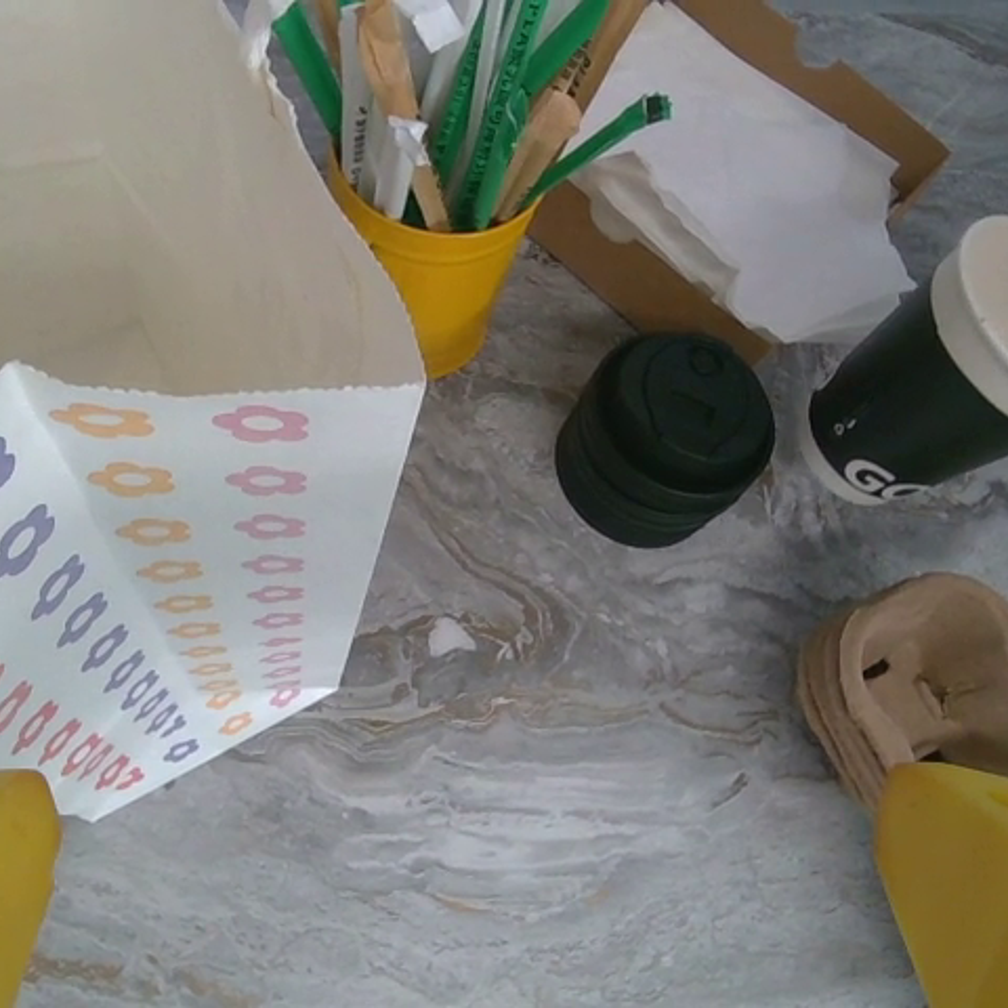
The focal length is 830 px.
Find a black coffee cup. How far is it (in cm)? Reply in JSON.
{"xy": [666, 435], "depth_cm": 36.0}
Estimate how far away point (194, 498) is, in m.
0.149
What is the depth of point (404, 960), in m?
0.329
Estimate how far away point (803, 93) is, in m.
0.525
